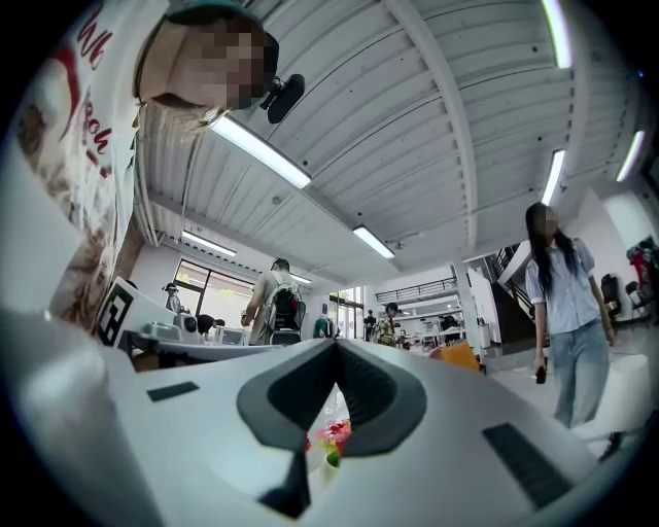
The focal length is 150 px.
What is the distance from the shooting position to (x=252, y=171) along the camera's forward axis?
5.782 ft

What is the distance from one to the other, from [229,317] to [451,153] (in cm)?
610.5

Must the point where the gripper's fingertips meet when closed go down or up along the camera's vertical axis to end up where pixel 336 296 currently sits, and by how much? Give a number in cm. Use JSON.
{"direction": "down", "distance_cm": 120.5}

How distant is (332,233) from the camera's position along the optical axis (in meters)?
2.977

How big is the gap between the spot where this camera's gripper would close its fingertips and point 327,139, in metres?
1.925

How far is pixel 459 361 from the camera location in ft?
4.052

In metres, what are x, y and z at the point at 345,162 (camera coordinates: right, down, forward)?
(0.123, -1.205, 1.680)

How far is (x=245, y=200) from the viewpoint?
2206 mm

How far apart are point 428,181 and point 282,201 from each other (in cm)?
214.5

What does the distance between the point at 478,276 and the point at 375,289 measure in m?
4.130

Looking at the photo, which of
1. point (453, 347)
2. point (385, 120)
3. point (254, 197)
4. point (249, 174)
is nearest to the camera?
point (385, 120)

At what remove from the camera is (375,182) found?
6.327 ft

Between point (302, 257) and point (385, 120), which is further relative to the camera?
point (302, 257)

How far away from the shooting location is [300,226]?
282.1 cm

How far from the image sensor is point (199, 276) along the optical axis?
376.6 centimetres

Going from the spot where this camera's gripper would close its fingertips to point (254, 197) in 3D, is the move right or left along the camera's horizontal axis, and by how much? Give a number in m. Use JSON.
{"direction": "left", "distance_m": 1.236}

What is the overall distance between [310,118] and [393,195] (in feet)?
4.825

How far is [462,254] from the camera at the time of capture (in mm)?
3175

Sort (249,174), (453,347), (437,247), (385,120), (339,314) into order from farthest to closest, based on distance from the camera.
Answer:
(339,314) > (437,247) > (249,174) > (453,347) > (385,120)

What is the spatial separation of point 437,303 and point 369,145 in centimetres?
842.7

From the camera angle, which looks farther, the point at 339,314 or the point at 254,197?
the point at 339,314

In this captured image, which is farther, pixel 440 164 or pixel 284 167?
pixel 440 164

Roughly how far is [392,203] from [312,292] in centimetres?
411.6

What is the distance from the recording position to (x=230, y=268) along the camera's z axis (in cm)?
424.5

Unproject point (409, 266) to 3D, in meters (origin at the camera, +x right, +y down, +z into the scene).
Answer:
(2.045, 0.095, 4.075)

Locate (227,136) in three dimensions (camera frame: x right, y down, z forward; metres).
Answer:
(-0.975, -1.141, 1.009)

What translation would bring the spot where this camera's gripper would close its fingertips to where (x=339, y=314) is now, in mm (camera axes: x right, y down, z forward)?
(155, 1800, 5307)
